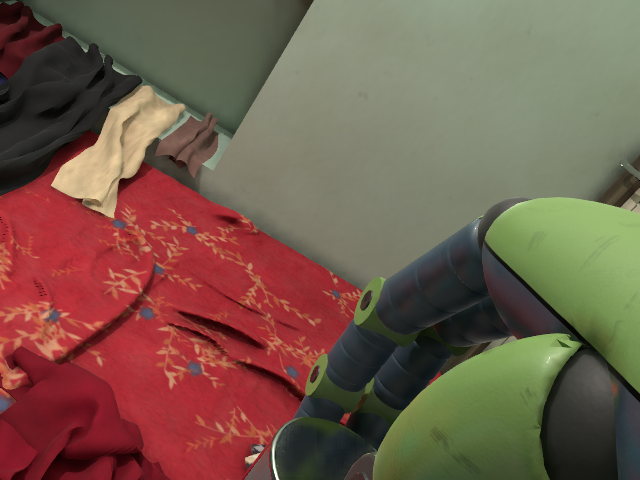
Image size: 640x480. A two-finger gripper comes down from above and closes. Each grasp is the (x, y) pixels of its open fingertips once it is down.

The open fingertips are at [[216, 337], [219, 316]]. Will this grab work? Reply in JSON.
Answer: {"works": true}

